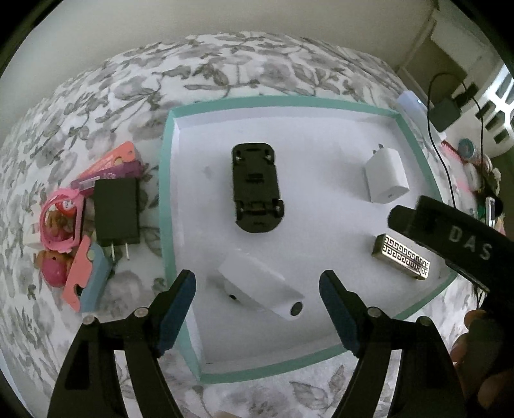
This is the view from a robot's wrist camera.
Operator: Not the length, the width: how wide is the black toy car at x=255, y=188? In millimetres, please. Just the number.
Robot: 34
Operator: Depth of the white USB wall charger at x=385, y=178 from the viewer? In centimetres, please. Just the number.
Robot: 15.1
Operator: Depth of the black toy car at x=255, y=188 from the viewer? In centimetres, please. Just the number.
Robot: 14.5
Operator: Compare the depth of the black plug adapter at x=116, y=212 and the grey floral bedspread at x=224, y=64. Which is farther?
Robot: grey floral bedspread
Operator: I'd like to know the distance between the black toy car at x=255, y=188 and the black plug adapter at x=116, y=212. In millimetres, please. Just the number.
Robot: 113
